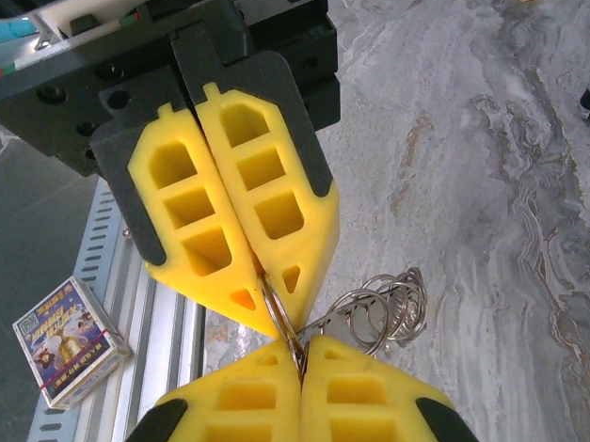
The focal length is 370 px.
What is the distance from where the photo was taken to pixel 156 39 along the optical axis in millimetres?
94

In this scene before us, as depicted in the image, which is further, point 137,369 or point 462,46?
point 462,46

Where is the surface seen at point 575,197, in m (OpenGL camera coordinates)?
(0.223, 0.019, -0.288)

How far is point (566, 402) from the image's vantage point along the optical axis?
0.22 metres

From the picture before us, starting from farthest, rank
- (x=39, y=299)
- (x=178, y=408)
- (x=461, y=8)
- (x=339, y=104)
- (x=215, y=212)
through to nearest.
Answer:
(x=461, y=8) → (x=39, y=299) → (x=339, y=104) → (x=215, y=212) → (x=178, y=408)

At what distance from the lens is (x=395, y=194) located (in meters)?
0.32

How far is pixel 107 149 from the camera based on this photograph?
91 millimetres

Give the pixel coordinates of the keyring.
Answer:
(380, 308)

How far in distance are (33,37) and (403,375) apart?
0.78 meters

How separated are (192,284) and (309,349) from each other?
0.03 meters

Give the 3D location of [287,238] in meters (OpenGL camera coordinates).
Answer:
(-0.002, -0.004, -0.090)

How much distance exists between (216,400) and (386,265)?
0.790 feet

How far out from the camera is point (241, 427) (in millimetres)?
59

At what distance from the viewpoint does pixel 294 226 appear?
0.324ft

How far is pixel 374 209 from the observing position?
1.046 feet

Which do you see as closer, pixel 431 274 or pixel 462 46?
pixel 431 274

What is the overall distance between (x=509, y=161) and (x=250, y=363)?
1.047ft

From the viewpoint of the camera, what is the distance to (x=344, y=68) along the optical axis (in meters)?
0.42
